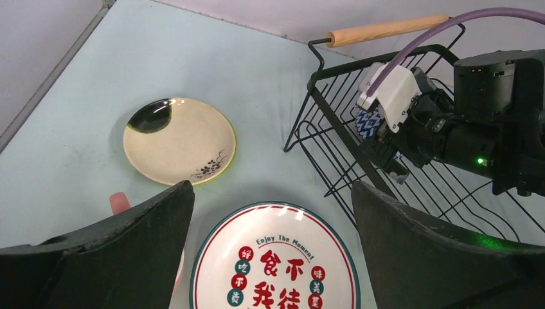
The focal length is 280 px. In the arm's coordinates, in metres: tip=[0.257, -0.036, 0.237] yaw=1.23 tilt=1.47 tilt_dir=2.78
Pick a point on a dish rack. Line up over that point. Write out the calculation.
Dish rack: pixel (441, 190)
Where the gripper would land: (227, 267)
Gap right in the image ≈ 0.362 m
Gap up in the image ≈ 0.145 m
Image right, in the arm's axes = (cos(yaw), sin(yaw)) = (cos(1.23), sin(1.23)) = (0.334, 0.942)
Image up, in the arm's axes = (-sin(yaw), cos(yaw)) = (-0.942, 0.334)
Move = gap right × image right + gap up × image up = 0.362 × (0.334, 0.942) + 0.145 × (-0.942, 0.334) = (-0.016, 0.389) m
New position = tip + move = (0.257, -0.036) + (-0.016, 0.389) = (0.241, 0.353) m
Distance to move = √((-0.016)² + 0.389²) = 0.389 m
Lined up before the move (within 0.02 m)? 0.389 ≥ 0.02, so no
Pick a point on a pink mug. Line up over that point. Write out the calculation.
Pink mug: pixel (118, 201)
Where the gripper would land: (227, 267)
Gap right in the image ≈ -0.116 m
Gap up in the image ≈ 0.040 m
Image right, in the arm's axes = (cos(yaw), sin(yaw)) = (cos(1.23), sin(1.23)) = (0.334, 0.942)
Image up, in the arm's axes = (-sin(yaw), cos(yaw)) = (-0.942, 0.334)
Move = gap right × image right + gap up × image up = -0.116 × (0.334, 0.942) + 0.040 × (-0.942, 0.334) = (-0.076, -0.096) m
New position = tip + move = (0.257, -0.036) + (-0.076, -0.096) = (0.181, -0.132) m
Distance to move = √((-0.076)² + (-0.096)²) = 0.122 m
Lined up before the move (within 0.02 m)? 0.122 ≥ 0.02, so no
